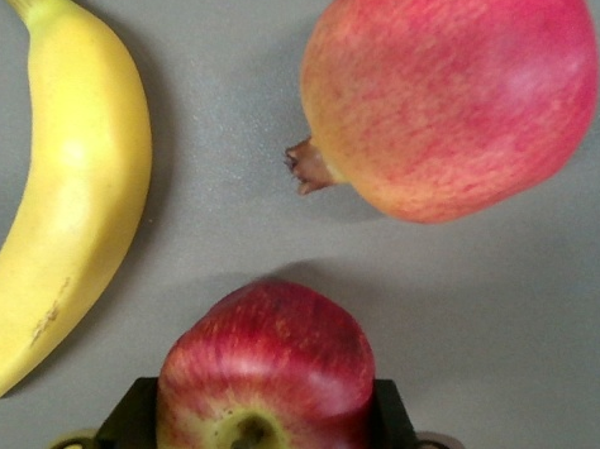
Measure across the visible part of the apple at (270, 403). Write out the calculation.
Real size ≈ 6.2 cm
Edges: (157, 396), (369, 410)
Size in pixels = √((369 - 157)² + (410 - 396)²) = 212 px
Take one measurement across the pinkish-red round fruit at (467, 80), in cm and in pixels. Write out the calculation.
Real size ≈ 7.1 cm
Edges: (304, 54), (596, 101)
Size in pixels = √((596 - 304)² + (101 - 54)²) = 296 px
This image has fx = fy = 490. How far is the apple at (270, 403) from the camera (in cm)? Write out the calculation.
Depth = focal length · real size / size in pixels = 490 · 6.2 / 212 = 14.3 cm
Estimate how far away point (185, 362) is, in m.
0.141
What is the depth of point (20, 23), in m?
0.193
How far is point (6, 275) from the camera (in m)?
0.170
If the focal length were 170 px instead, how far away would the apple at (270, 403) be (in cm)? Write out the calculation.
Depth = focal length · real size / size in pixels = 170 · 6.2 / 212 = 5.0 cm
